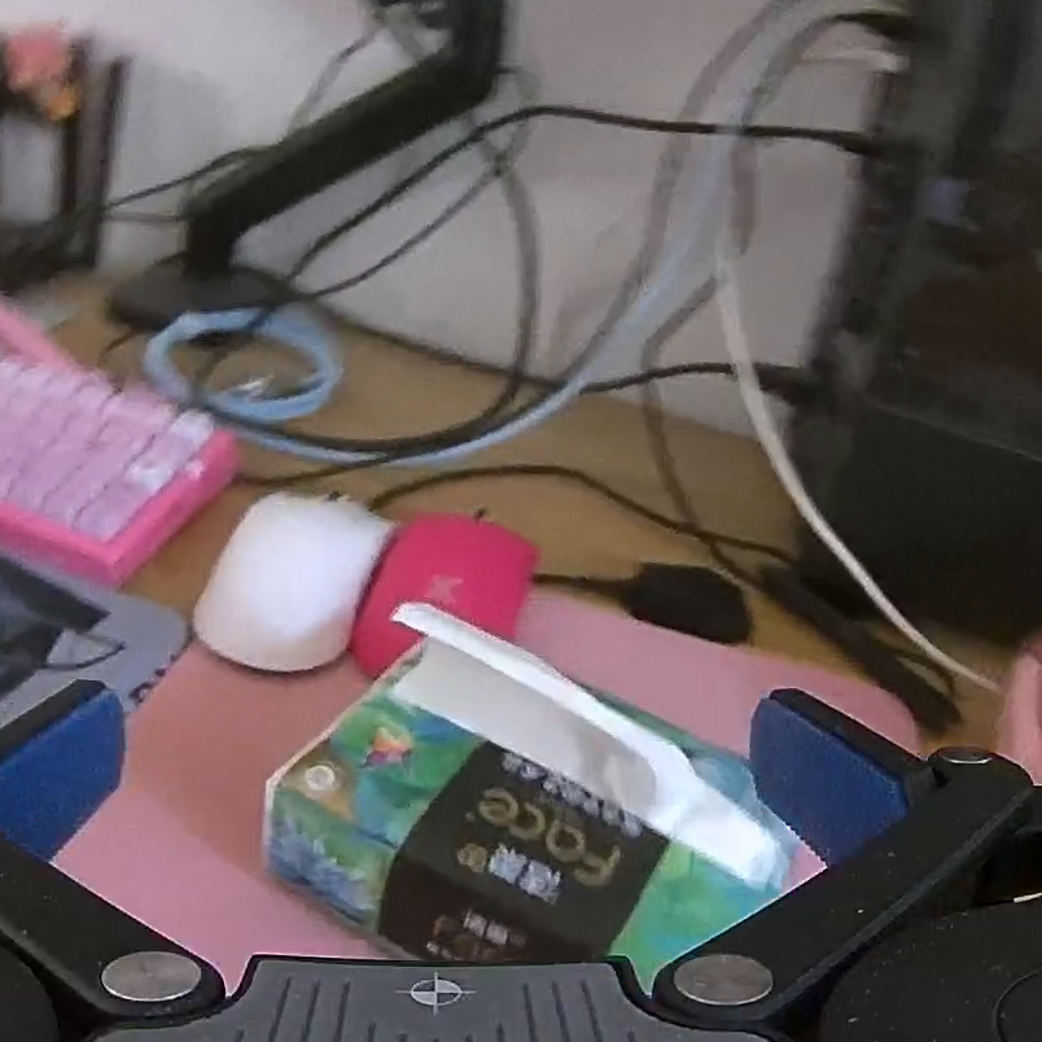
Input: is the white mouse over 40 millimeters wide
(Y/N)
Output: Y.
Input: The colourful tissue pack or the pink keyboard: which one is farther away from the camera?
Output: The farther one is the pink keyboard.
Input: Looking at this photo, what's the depth of the white mouse?
Output: It's roughly 368 millimeters from the lens.
